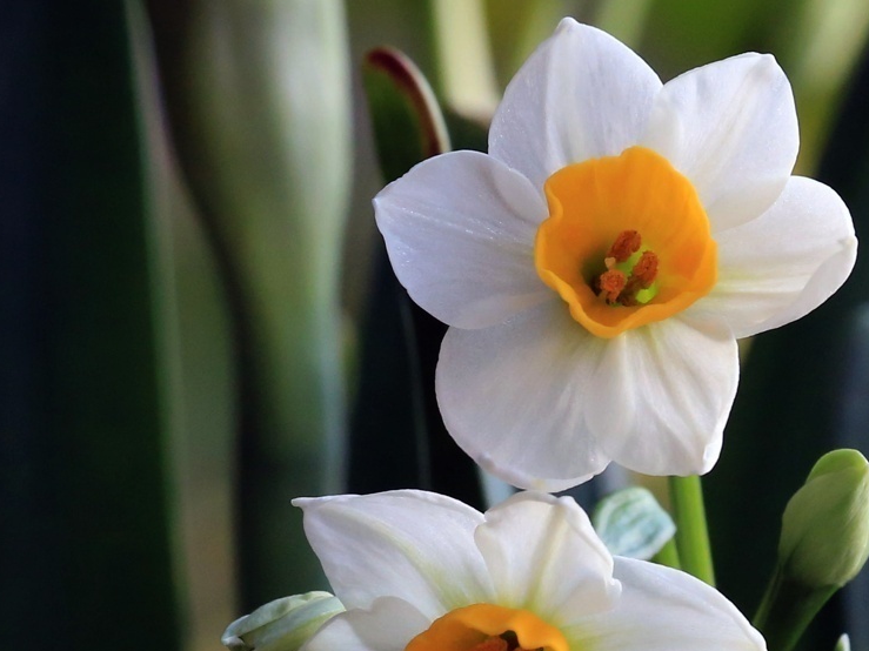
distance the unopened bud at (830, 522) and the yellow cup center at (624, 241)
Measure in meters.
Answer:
Roughly 0.028 meters.
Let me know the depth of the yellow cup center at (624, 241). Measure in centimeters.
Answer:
I'd estimate 11.0 centimeters.
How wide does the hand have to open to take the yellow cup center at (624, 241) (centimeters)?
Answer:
It measures about 1.3 centimeters.
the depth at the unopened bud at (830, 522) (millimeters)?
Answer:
About 116 millimeters.
